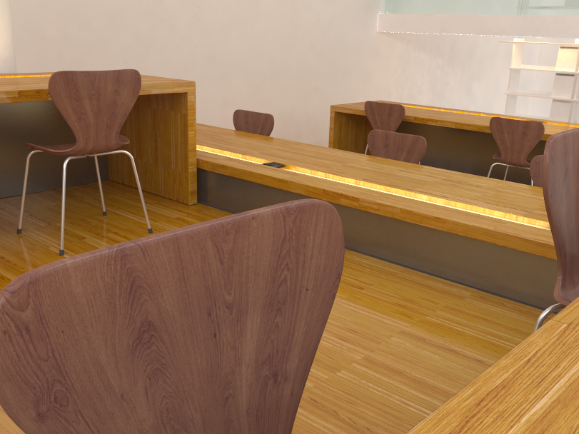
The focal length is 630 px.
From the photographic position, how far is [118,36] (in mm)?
5480

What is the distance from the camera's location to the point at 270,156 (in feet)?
10.7

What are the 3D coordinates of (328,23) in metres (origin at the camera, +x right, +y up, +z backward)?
(0.46, 2.27, -7.43)

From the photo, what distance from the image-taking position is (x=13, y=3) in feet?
15.7

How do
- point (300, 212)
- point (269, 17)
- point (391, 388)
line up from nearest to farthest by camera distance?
point (300, 212) → point (391, 388) → point (269, 17)

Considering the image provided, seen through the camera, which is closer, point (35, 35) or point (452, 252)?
point (452, 252)

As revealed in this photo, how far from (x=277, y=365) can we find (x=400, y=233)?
1820 mm

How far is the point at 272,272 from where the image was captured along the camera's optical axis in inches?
25.3

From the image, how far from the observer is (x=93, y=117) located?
96.0 inches

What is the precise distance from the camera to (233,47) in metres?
6.45

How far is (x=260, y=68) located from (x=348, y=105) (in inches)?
61.6

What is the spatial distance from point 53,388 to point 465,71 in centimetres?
1033

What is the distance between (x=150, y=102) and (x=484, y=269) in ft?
6.15

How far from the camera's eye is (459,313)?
2.04 m

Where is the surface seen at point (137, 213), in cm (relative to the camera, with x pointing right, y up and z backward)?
(-72, 2, -301)

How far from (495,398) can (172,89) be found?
2.66 meters

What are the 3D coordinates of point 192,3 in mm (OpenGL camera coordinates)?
(-911, 2001, -5963)

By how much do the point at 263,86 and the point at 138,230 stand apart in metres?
4.38

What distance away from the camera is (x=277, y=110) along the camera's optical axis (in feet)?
23.3

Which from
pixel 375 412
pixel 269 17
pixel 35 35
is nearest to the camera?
pixel 375 412

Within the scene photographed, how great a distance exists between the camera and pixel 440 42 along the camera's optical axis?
9340mm

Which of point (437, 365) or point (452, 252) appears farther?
point (452, 252)

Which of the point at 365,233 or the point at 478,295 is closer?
the point at 478,295
